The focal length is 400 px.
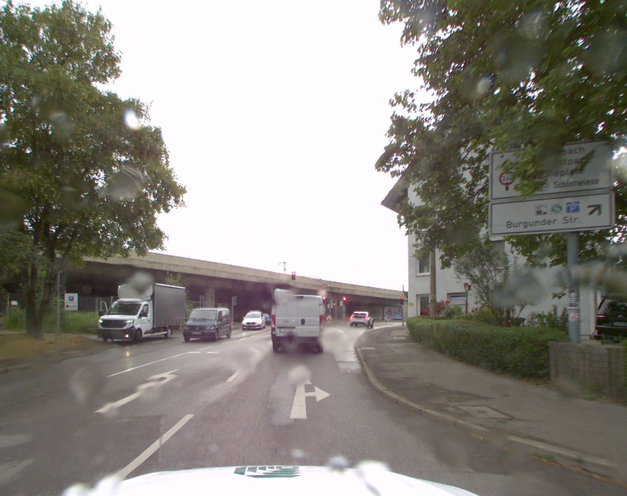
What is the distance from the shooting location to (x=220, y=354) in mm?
14320

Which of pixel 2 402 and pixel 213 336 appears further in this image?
pixel 213 336

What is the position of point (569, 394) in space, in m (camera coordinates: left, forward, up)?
(-4.49, 7.44, -2.60)

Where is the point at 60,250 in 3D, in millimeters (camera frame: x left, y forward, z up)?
(12495, 18359, -60)

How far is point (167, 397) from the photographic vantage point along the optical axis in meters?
6.87

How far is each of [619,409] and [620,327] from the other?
30.3ft

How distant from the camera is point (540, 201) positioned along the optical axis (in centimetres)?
875

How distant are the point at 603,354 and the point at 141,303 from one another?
19304mm

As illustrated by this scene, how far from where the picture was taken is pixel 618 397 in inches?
264

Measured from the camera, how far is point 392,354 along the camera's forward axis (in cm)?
1368

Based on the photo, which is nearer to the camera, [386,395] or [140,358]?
[386,395]

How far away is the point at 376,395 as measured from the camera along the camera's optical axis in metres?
7.63

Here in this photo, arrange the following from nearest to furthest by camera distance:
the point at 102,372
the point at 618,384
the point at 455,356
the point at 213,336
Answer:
the point at 618,384 < the point at 102,372 < the point at 455,356 < the point at 213,336

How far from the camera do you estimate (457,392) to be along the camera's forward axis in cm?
744

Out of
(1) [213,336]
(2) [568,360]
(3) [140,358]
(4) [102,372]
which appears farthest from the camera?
(1) [213,336]

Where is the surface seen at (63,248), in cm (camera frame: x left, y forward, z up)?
(1218, 1817, 6)

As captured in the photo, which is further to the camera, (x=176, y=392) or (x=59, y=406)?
(x=176, y=392)

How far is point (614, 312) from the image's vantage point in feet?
46.2

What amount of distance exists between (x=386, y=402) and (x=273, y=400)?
79.4 inches

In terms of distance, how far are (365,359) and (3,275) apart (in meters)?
13.3

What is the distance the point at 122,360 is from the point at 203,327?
8.33 m

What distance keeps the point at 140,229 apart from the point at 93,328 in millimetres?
10880

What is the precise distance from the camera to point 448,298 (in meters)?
24.6
